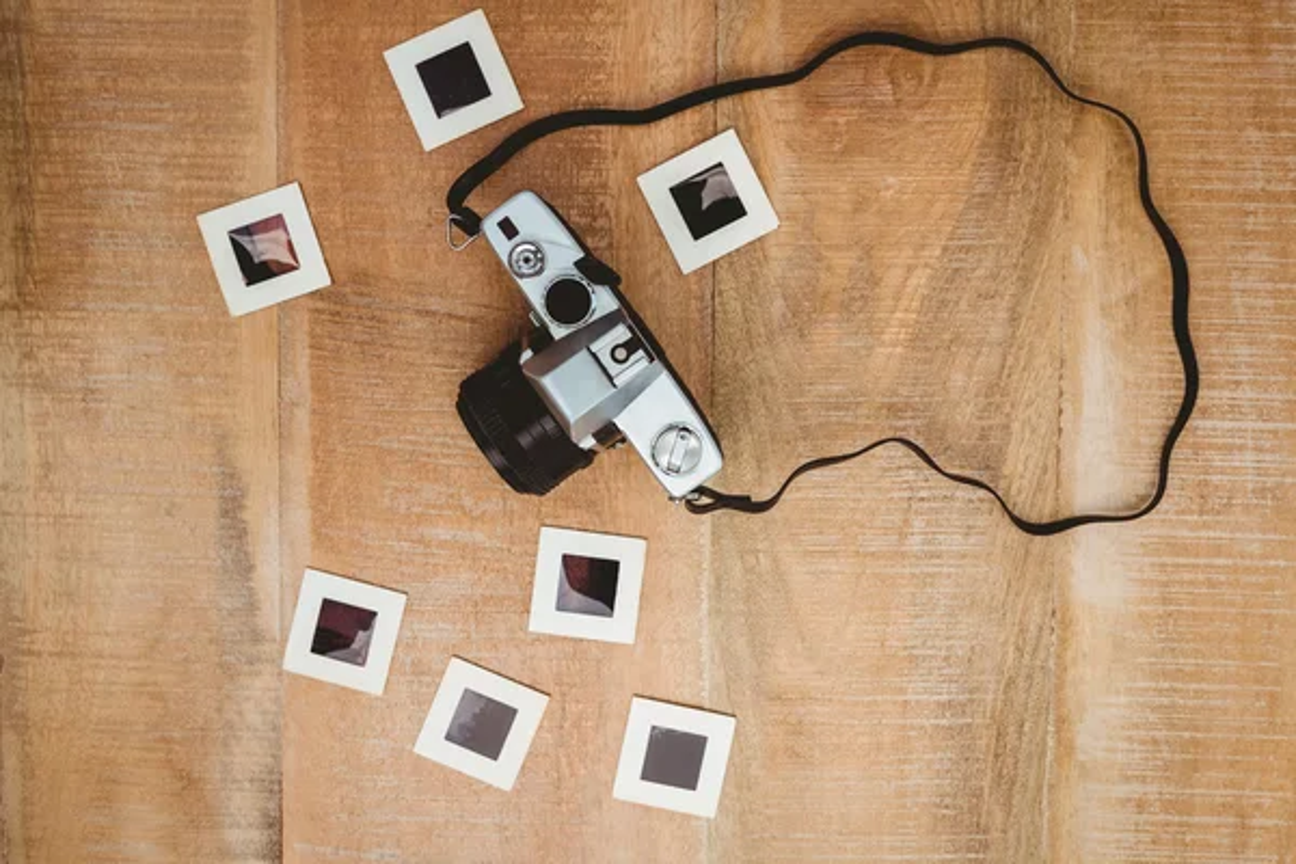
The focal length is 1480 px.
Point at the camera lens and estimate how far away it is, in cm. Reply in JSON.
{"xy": [517, 426], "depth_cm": 61.9}
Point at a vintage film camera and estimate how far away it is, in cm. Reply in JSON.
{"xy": [577, 370], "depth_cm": 59.6}
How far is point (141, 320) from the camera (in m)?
0.670
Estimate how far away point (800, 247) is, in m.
0.665
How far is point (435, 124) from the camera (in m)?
0.662
